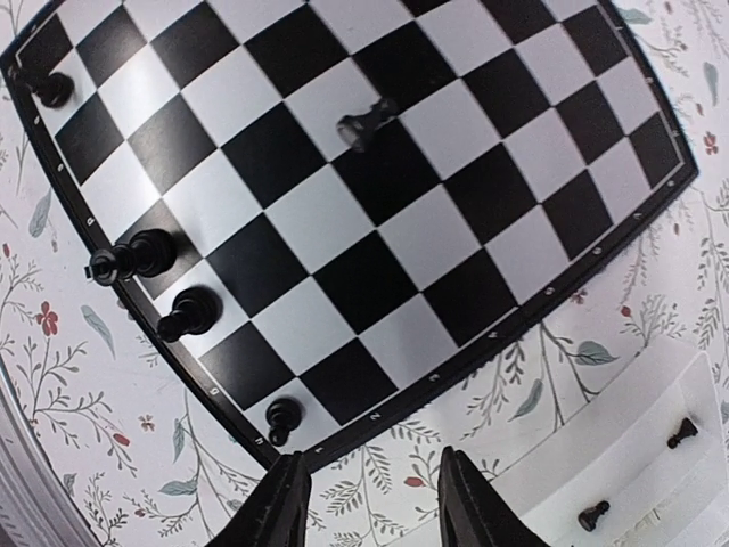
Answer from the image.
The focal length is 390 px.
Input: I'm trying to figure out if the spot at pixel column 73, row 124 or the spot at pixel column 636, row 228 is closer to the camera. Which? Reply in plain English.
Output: The spot at pixel column 73, row 124 is nearer.
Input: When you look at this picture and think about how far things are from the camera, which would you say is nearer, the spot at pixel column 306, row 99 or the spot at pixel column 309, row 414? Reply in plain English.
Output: The spot at pixel column 306, row 99 is the nearer one.
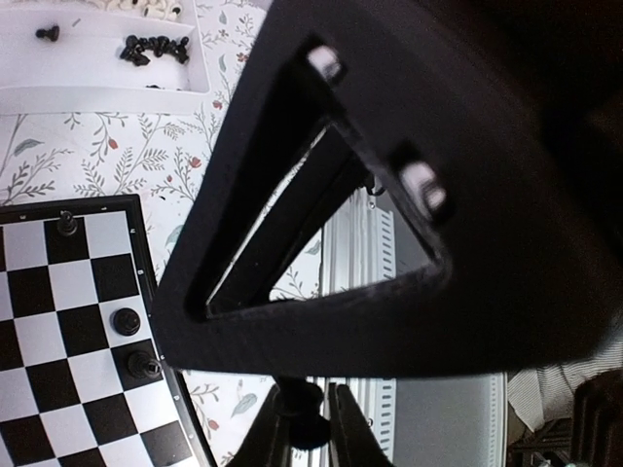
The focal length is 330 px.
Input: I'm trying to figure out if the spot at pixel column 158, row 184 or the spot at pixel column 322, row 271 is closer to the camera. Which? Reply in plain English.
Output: The spot at pixel column 158, row 184 is nearer.
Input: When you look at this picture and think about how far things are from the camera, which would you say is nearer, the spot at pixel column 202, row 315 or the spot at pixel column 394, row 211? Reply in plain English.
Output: The spot at pixel column 202, row 315 is the nearer one.
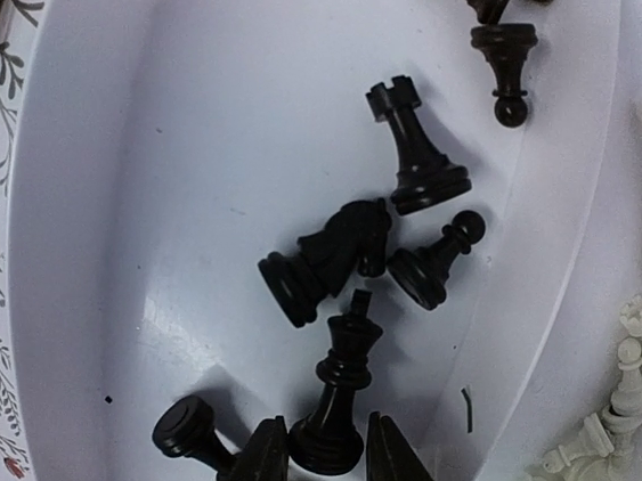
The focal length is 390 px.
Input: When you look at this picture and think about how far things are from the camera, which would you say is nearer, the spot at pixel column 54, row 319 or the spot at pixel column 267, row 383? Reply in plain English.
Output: The spot at pixel column 54, row 319 is the nearer one.
